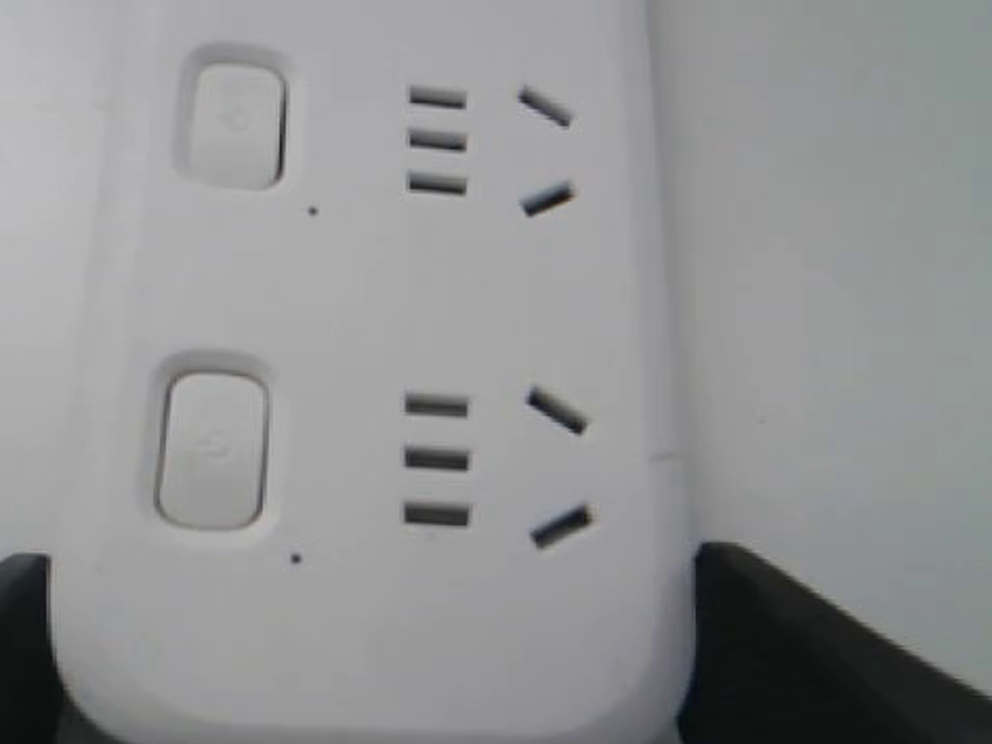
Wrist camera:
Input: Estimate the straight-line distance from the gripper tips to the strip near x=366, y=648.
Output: 1.3 cm away.
